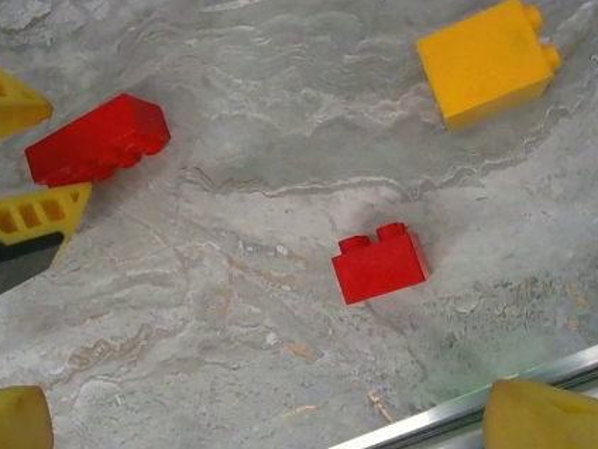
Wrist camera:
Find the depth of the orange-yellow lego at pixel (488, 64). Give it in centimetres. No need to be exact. 20 cm
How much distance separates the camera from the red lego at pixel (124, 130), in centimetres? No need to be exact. 25 cm
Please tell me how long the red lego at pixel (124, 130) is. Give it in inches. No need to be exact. 3 in
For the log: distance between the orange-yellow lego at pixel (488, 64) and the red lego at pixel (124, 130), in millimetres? 155 mm
